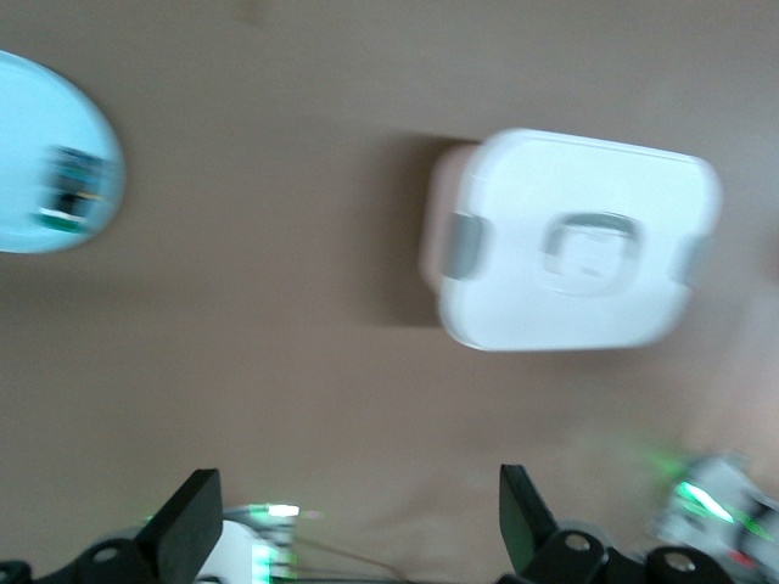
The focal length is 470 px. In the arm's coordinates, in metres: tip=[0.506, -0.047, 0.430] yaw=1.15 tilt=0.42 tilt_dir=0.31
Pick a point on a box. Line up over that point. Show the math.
Box: pixel (572, 237)
Spot straight below the gripper: (276, 214)
Offset right in the picture ≈ 0.303 m
Offset up in the picture ≈ -0.022 m
Picture right, in the arm's axes = (cos(yaw), sin(yaw)) = (cos(1.15), sin(1.15)) = (0.408, 0.913)
Picture up, in the arm's axes = (-sin(yaw), cos(yaw)) = (-0.913, 0.408)
Move = offset right * picture right + offset up * picture up = 0.303 * (0.408, 0.913) + (-0.022) * (-0.913, 0.408) = (0.144, 0.268) m
Goal = tip + move = (0.506, -0.047) + (0.144, 0.268) = (0.650, 0.221) m
Length of the move = sqrt(0.144^2 + 0.268^2) = 0.304 m
Lined up before moving (within 0.02 m)? 0.304 >= 0.02, so no
